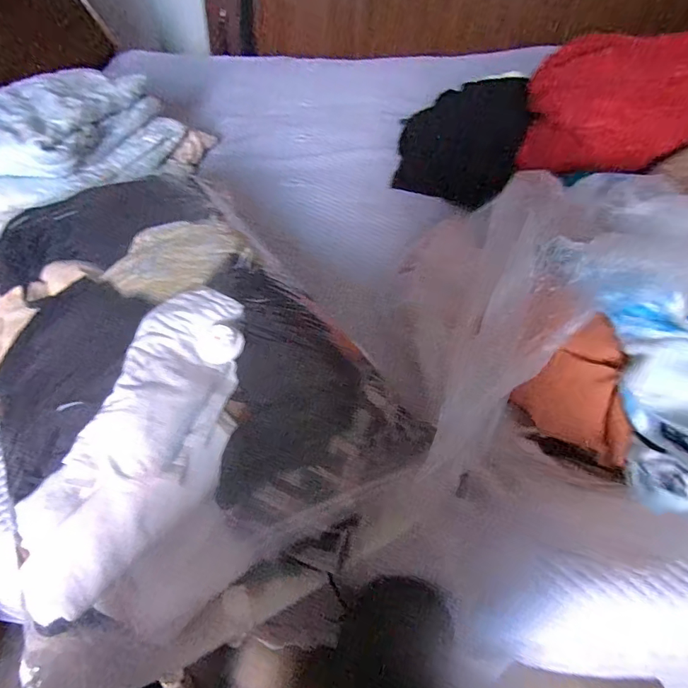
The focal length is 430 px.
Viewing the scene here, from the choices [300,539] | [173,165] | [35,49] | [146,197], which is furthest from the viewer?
[35,49]

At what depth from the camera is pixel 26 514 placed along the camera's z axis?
36.7 cm

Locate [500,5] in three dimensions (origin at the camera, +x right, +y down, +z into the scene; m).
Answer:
(0.573, -1.269, 1.879)

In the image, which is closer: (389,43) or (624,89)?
(624,89)

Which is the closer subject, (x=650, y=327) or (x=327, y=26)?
(x=650, y=327)

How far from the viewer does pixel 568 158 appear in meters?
0.760

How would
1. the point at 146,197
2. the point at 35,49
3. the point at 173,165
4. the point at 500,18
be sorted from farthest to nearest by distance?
the point at 500,18, the point at 35,49, the point at 173,165, the point at 146,197

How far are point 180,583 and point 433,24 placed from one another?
7.231 feet

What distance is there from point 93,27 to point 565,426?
2126 mm

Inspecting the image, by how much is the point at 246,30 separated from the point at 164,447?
2.376 meters

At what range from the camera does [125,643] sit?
36.1 cm

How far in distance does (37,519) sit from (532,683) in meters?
0.924

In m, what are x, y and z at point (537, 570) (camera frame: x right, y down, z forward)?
(0.224, 0.268, 0.498)

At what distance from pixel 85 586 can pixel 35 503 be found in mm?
96

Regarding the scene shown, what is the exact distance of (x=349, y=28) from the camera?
1.945 metres

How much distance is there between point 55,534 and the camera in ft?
1.186

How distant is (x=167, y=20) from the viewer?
7.573ft

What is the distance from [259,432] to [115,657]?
0.849ft

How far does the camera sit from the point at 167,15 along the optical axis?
230.9 cm

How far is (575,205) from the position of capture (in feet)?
1.941

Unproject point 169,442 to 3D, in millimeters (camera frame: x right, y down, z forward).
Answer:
(-185, 105, 420)

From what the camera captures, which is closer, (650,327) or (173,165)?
(650,327)

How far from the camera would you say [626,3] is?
176.8 cm
